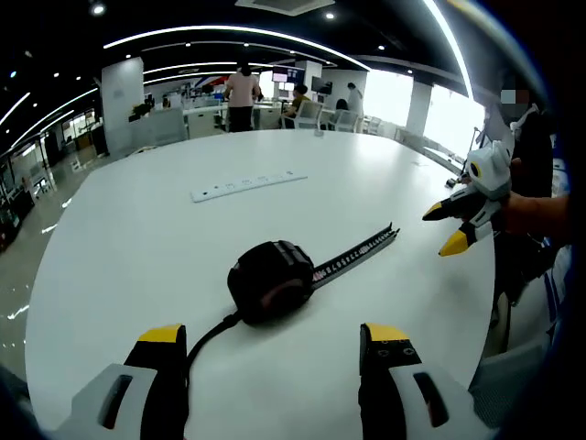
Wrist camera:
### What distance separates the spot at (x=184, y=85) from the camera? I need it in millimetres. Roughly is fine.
Roughly 4151mm

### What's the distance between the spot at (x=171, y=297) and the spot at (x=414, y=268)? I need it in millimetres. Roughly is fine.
Roughly 379mm

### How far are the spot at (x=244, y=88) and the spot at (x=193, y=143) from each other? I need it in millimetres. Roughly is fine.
Roughly 2317mm

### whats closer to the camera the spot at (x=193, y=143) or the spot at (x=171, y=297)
The spot at (x=171, y=297)

